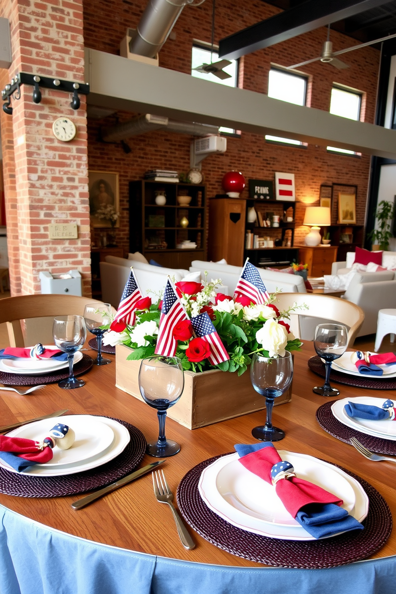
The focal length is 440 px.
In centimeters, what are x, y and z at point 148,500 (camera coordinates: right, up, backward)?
(-9, -37, -80)

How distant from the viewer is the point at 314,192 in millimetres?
9539

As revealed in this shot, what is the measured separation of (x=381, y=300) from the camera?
15.9 feet

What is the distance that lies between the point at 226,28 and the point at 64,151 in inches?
201

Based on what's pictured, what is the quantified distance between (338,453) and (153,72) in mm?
4489

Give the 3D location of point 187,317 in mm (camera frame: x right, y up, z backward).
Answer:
(-27, -50, -1101)

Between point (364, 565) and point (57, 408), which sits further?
point (57, 408)

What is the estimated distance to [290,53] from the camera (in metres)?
8.44

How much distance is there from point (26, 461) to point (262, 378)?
516 mm

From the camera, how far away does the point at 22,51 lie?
358cm

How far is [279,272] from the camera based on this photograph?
14.8 ft

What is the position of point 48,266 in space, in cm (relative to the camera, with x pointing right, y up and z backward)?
(-134, 27, -399)

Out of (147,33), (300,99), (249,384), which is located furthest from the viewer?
(300,99)

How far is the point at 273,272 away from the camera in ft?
14.5

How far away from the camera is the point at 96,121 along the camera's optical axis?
21.6 ft

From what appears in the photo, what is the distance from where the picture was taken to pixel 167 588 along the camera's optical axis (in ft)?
2.23

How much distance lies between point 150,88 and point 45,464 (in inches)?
174

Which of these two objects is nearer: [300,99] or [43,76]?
[43,76]

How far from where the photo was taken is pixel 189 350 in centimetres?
103

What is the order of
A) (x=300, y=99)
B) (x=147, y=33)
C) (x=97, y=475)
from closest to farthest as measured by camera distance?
(x=97, y=475), (x=147, y=33), (x=300, y=99)

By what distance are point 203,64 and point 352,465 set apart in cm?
562

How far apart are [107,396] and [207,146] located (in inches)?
263

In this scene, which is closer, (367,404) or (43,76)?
(367,404)
